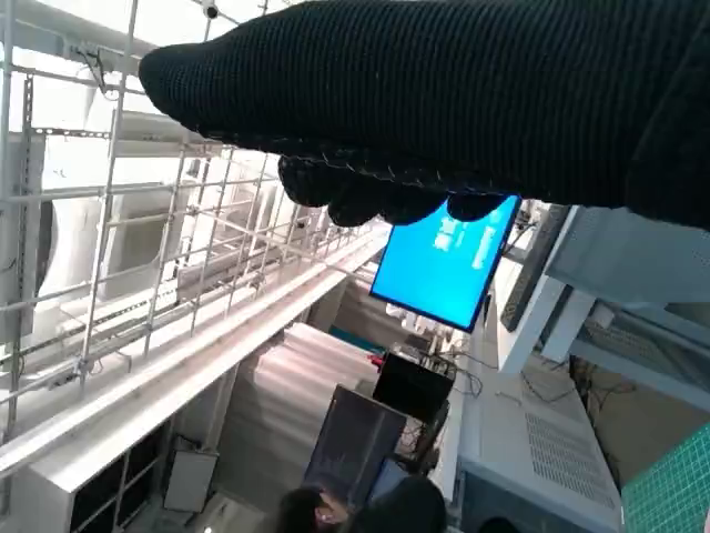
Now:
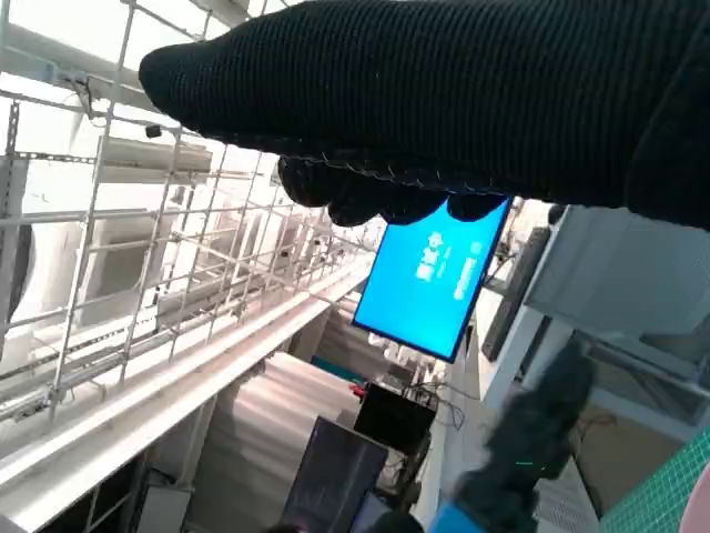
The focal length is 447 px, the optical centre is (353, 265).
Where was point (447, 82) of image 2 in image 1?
on the gripper
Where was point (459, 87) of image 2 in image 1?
on the gripper
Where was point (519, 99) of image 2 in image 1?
on the gripper
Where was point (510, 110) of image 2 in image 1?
on the gripper
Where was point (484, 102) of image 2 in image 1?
on the gripper
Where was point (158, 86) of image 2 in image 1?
on the gripper
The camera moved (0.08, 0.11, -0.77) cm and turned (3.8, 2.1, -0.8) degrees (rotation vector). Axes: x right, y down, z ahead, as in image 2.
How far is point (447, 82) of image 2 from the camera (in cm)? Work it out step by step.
Match in image 1: it moves with the camera, so can't triangulate
Depth by eye ≈ 5.5 cm
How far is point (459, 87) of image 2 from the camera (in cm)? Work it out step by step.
Match in image 1: it moves with the camera, so can't triangulate
Depth by eye ≈ 5.5 cm
